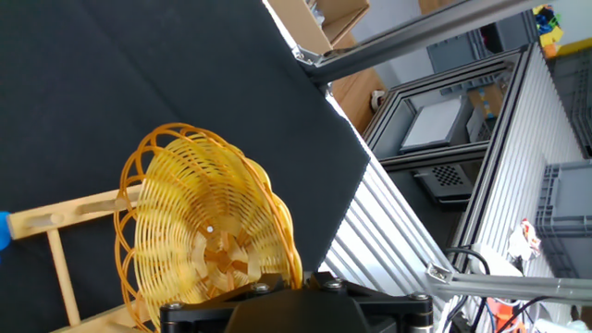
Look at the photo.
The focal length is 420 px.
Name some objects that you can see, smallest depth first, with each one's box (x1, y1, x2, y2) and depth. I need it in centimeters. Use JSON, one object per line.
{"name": "wooden rack", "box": [7, 185, 149, 333], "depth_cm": 35.6}
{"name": "blue object", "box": [0, 212, 11, 251], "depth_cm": 36.0}
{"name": "gray plastic crate", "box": [535, 160, 592, 278], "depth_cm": 137.9}
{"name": "cardboard box", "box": [467, 83, 504, 119], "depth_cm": 297.9}
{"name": "gray plastic crate", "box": [427, 30, 495, 95], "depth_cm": 301.5}
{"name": "gray plastic crate", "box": [495, 11, 539, 50], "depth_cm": 307.8}

